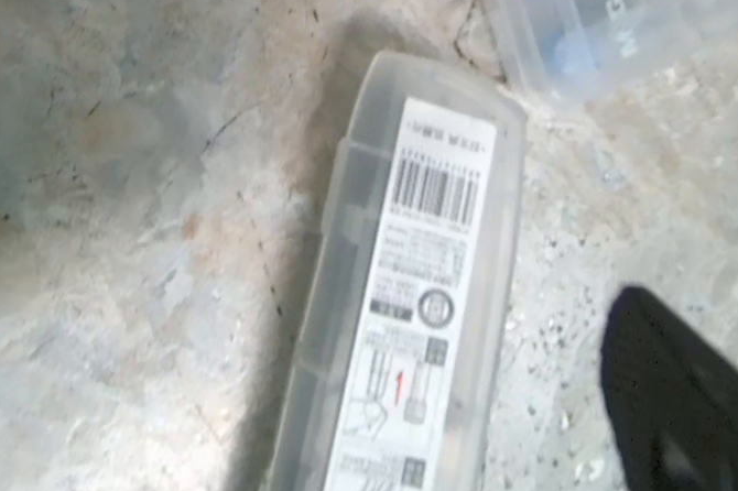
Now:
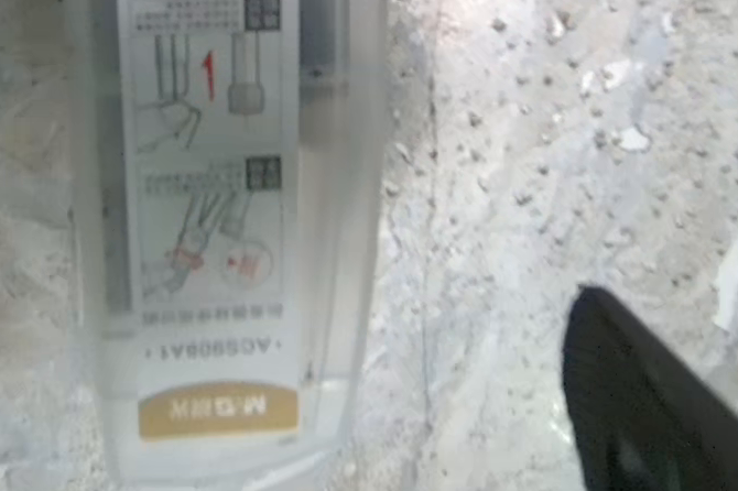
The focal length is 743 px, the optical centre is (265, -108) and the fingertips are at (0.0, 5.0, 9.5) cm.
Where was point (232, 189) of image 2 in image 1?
[392, 481]
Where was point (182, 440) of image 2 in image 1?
out of view
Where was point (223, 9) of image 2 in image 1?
[415, 342]
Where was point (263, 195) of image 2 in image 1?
[410, 490]
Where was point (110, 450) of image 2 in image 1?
out of view
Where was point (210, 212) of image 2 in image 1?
out of view
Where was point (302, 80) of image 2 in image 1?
[448, 408]
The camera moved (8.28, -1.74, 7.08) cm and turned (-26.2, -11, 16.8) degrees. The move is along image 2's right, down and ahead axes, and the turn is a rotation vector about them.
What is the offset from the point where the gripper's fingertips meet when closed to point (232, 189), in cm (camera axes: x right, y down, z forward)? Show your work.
Same point in image 1: (392, 481)
Lens distortion: small
Without the rotation = (392, 481) rotated by (26.2, 11, -16.8) degrees = (605, 7)
Shift in x = 605 - 232 = 373 px
Pixels from centre = 605 - 265 = 340 px
Depth = (focal length * move right - pixels from centre * move ahead) / shift = (743 * 8.28 - 340 * 7.08) / 373 = (6152.04 - 2407.2) / 373 = 3744.84 / 373 = 10.0 cm
Right of the camera ≈ -0.4 cm
Down from the camera ≈ 3.8 cm
Offset = (right, down, depth) - fingertips = (-0.4, 3.8, 10.0) - (0.0, 5.0, 9.5) = (-0.4, -1.2, 0.5) cm
Would closing now pinch that exact spot? maybe
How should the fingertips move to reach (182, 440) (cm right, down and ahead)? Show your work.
Same point in image 1: out of view, so can't triangulate
Depth by eye ≈ 11.0 cm
Right of the camera ≈ -1.2 cm
Down from the camera ≈ 7.6 cm
Offset = (right, down, depth) - fingertips = (-1.2, 7.6, 11.0) - (0.0, 5.0, 9.5) = (-1.2, 2.6, 1.5) cm
Would closing now pinch that exact spot? no
